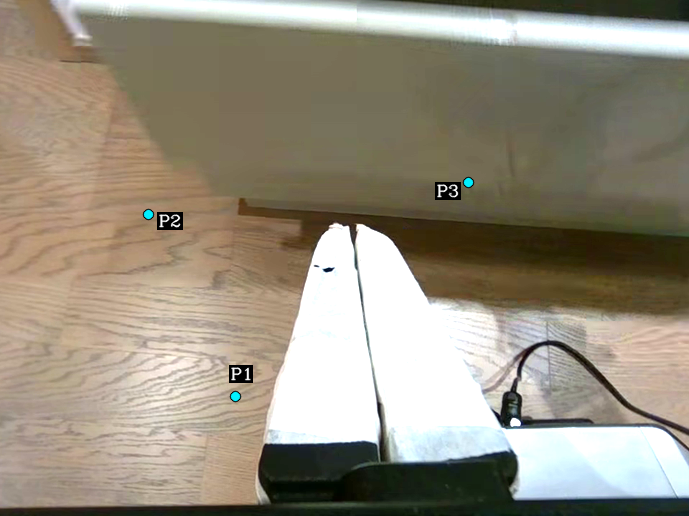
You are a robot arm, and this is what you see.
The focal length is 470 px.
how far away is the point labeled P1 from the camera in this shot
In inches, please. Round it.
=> The depth is 34 in.
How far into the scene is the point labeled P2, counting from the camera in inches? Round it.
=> 37 in or so.
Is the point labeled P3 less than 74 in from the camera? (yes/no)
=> yes
